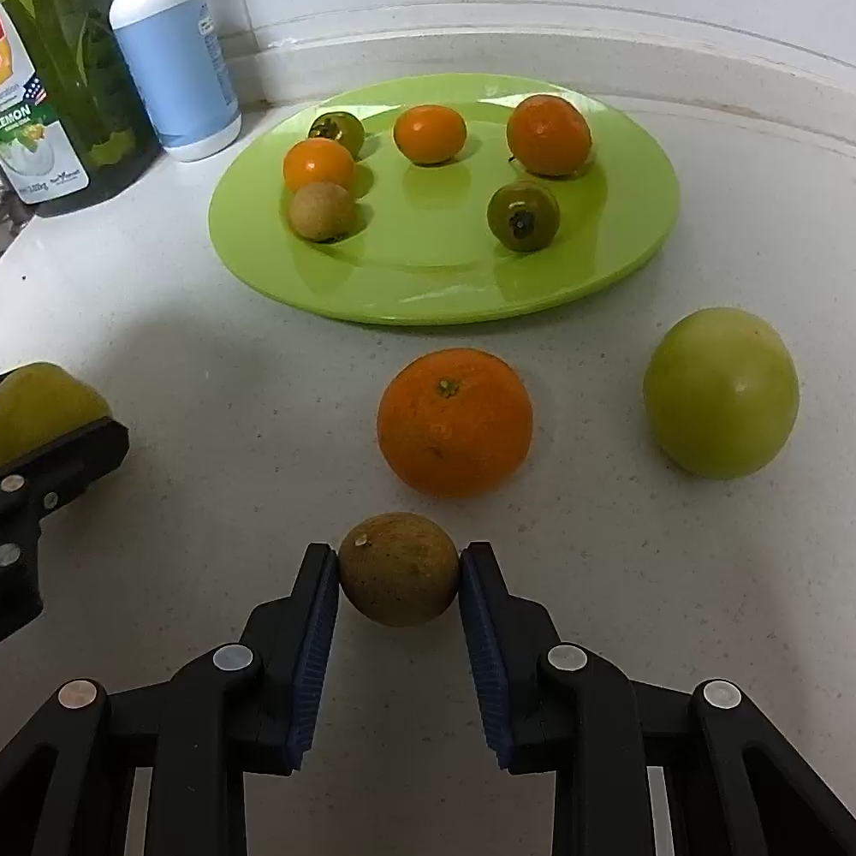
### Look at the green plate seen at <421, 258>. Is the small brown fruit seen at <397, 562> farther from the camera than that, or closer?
closer

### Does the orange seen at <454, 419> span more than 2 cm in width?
Yep.

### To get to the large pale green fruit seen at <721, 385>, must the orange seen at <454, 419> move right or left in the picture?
right

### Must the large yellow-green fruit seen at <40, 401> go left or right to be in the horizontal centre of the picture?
right

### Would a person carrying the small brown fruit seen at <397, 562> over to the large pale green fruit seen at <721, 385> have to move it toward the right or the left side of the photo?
right

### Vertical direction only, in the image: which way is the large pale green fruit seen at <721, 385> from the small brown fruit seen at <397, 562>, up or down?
up

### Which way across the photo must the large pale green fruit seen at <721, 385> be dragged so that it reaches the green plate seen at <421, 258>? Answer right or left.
left

